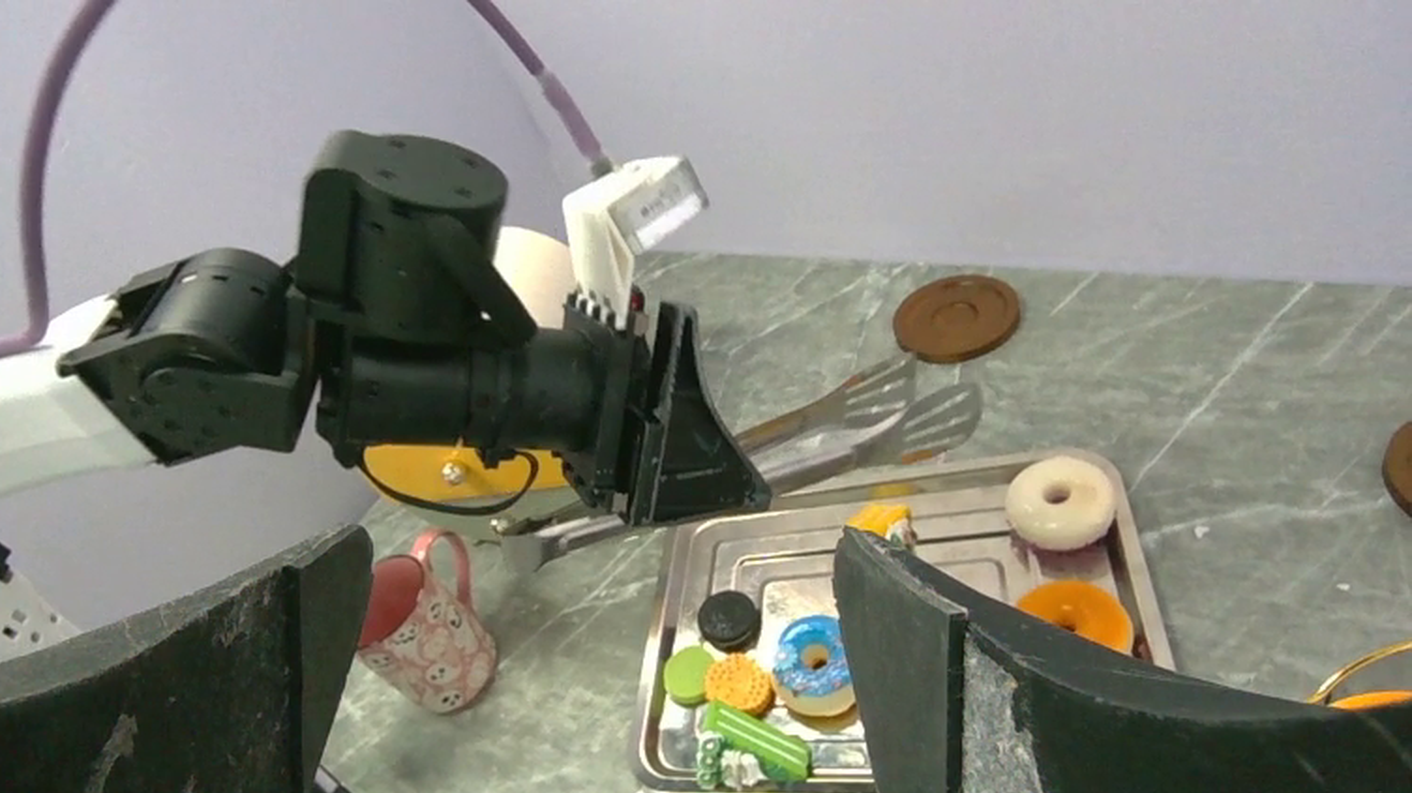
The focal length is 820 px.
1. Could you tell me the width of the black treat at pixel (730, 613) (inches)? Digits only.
1.9
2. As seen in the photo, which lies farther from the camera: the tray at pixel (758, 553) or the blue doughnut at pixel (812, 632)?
tray
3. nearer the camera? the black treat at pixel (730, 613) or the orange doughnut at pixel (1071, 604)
orange doughnut
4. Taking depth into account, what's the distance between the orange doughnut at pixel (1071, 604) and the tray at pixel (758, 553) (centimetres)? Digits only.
23.9
